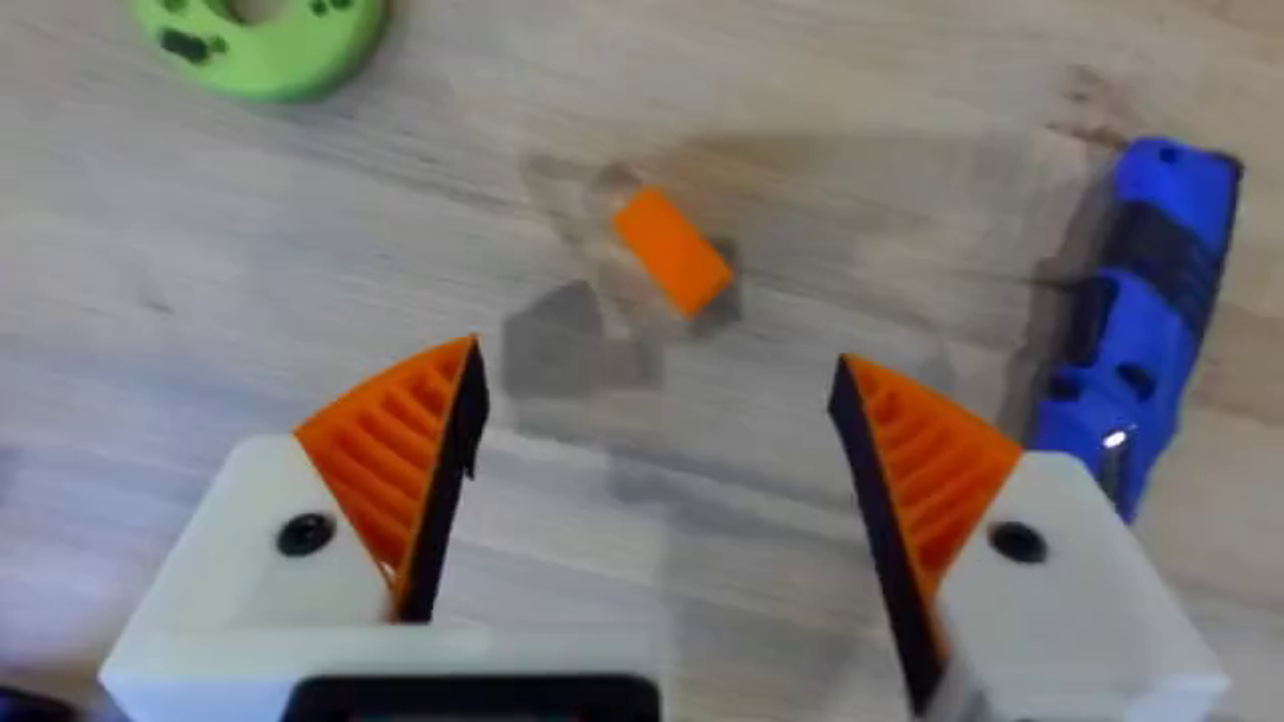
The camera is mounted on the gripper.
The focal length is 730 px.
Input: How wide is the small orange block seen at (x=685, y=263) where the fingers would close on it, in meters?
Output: About 0.021 meters
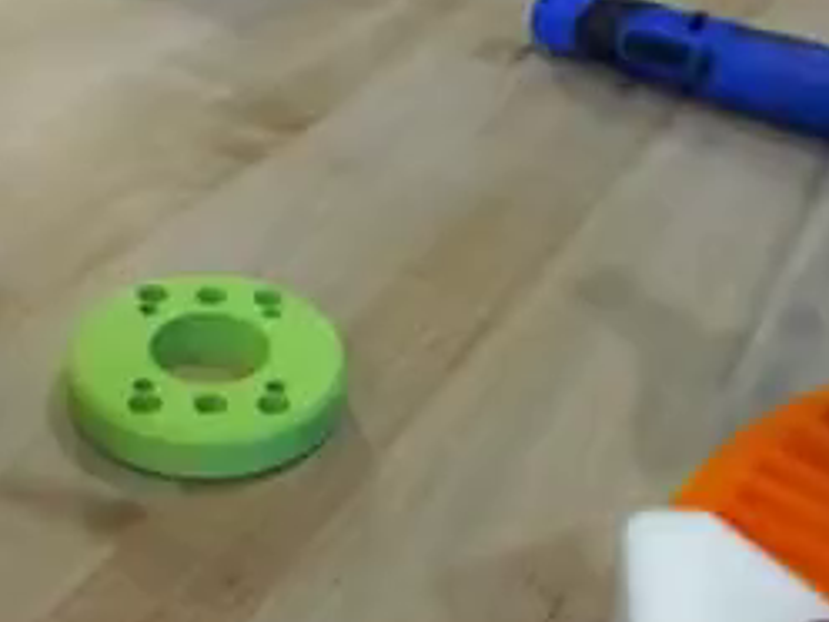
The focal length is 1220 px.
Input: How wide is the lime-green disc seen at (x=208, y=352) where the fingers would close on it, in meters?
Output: About 0.084 meters
